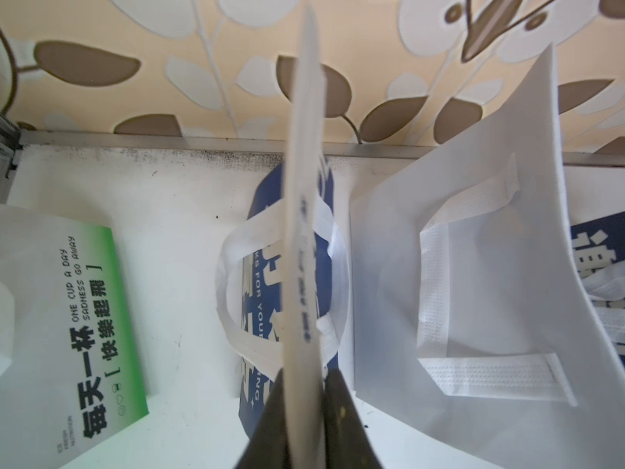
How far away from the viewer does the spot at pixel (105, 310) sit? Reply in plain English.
260 mm.
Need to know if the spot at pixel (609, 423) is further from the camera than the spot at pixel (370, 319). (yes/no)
no
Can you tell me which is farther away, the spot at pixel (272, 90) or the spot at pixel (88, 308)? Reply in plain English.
The spot at pixel (272, 90) is the farther one.
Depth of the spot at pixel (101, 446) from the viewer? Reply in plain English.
266 mm or so.
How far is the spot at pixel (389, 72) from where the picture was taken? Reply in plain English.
Depth: 308 mm.
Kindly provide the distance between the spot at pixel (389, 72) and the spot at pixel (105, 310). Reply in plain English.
Just about 391 mm.
